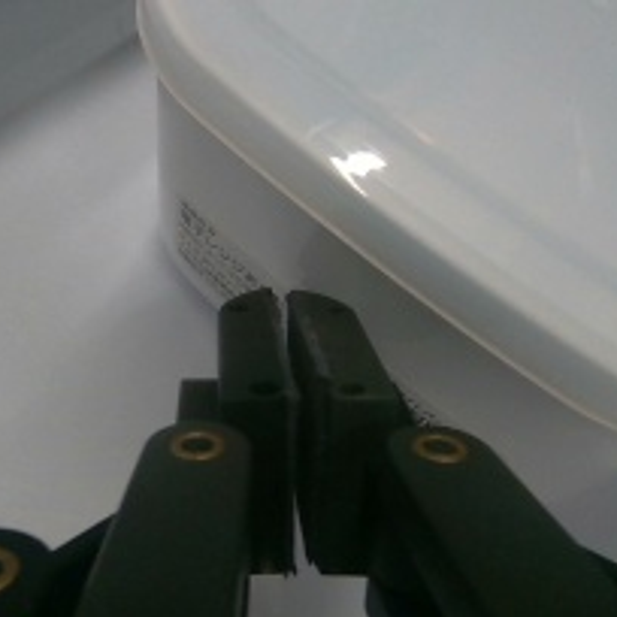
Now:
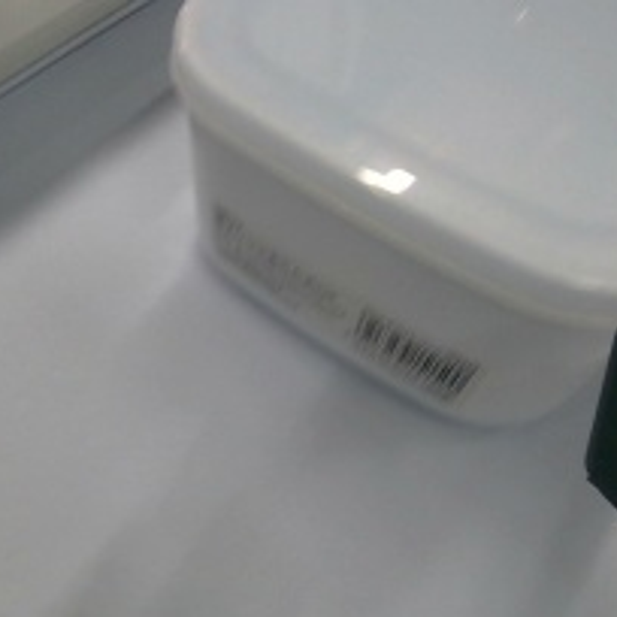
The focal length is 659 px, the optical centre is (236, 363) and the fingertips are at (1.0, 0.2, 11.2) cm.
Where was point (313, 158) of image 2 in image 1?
[296, 146]
